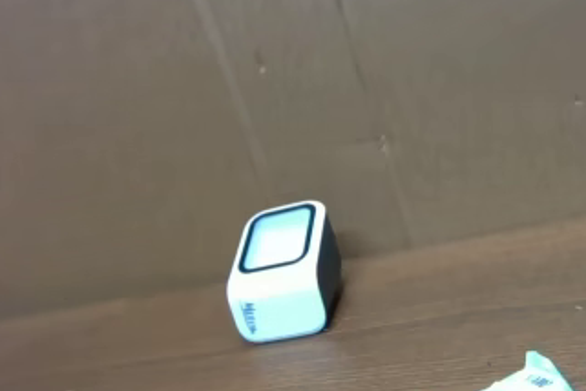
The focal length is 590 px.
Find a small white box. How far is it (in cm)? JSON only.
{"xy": [285, 269], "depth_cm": 53.0}
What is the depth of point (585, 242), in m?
0.55
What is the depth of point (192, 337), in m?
0.61
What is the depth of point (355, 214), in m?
0.66
